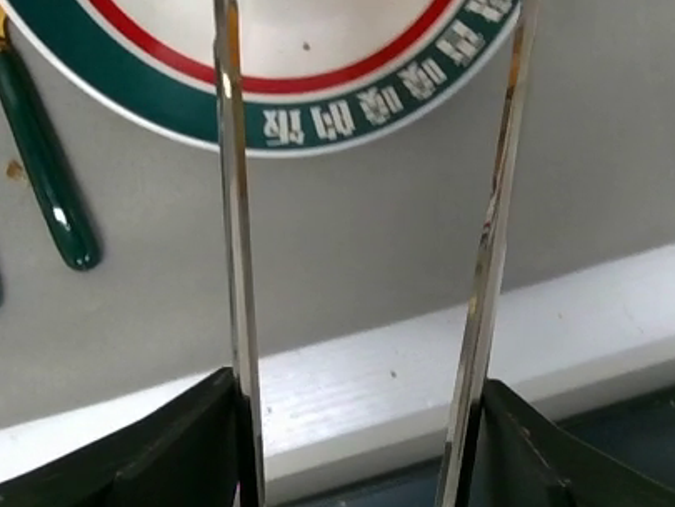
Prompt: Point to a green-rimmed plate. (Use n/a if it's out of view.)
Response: (334, 115)

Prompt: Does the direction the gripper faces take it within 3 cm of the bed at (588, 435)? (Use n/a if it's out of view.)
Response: n/a

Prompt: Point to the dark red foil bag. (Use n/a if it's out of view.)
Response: n/a

